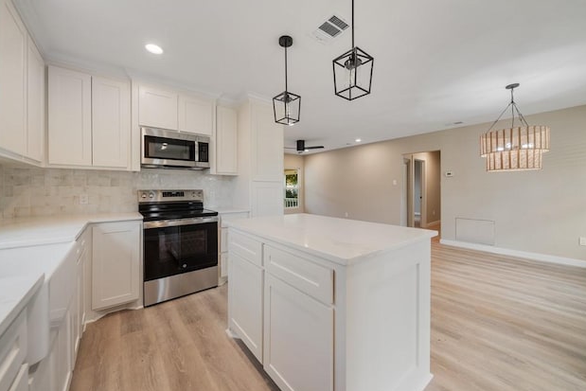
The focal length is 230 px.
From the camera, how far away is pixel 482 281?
120 inches

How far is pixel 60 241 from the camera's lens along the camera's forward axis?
1517 mm

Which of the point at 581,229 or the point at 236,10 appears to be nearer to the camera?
the point at 236,10

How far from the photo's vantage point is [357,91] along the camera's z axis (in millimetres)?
2849

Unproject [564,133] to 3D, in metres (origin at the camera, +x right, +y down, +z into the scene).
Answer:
(4.32, -1.00, 3.69)

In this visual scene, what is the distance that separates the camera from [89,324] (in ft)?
6.98

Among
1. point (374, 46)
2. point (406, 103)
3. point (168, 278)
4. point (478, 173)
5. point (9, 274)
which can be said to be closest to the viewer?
point (9, 274)

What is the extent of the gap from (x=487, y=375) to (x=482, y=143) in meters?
2.79

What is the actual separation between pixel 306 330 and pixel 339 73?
242cm

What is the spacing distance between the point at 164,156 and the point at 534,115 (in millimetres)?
5848

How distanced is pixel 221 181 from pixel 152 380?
246cm

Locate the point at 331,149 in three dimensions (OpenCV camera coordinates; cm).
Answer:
(124, -149, 744)

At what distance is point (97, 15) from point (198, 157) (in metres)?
1.53

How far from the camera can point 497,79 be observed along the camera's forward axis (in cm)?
273

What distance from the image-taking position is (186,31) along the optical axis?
188 cm

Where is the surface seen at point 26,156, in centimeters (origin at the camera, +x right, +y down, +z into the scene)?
(-202, -30, 178)

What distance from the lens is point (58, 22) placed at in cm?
177

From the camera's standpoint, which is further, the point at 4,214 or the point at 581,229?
the point at 581,229

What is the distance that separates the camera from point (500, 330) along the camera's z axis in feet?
6.59

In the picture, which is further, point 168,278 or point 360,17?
point 168,278

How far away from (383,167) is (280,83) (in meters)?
4.30

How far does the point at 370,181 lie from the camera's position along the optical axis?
6.54m

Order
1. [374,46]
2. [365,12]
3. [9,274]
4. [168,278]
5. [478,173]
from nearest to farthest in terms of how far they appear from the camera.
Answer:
1. [9,274]
2. [365,12]
3. [374,46]
4. [168,278]
5. [478,173]
